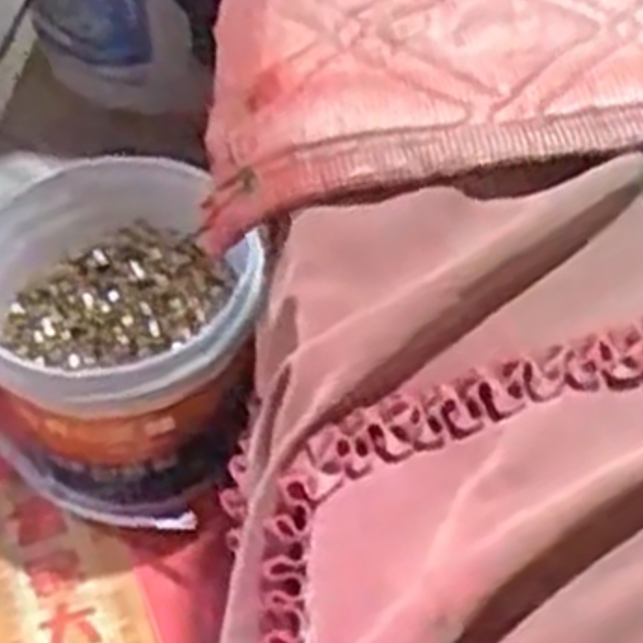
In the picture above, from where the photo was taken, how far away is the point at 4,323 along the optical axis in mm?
1073

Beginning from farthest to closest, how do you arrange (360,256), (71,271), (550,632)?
1. (71,271)
2. (360,256)
3. (550,632)

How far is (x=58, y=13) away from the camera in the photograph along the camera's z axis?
1.23 m

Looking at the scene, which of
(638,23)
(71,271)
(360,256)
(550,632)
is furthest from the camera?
(71,271)

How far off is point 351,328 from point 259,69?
189mm

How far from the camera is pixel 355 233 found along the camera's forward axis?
634 millimetres

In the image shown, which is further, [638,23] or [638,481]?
[638,23]

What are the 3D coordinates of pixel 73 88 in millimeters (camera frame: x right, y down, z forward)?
(-225, -213, 1281)

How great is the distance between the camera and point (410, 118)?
661 millimetres

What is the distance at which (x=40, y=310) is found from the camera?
109.2cm

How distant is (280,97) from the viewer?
2.233 ft

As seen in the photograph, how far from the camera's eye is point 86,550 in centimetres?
107.2

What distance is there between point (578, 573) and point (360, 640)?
0.291 feet

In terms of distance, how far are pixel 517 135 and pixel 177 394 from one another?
0.39 metres

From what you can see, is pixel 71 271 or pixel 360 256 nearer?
pixel 360 256

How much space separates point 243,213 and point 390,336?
0.11m

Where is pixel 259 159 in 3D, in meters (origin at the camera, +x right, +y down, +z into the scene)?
(-0.029, -0.077, 0.661)

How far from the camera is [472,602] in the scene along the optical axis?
1.618 ft

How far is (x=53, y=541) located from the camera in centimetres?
107.5

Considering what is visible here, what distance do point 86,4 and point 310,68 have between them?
0.58 metres

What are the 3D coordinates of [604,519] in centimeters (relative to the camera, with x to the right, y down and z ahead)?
(10.8, 7.5, 52.3)

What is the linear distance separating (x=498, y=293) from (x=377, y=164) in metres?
0.09

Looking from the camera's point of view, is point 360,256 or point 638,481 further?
point 360,256
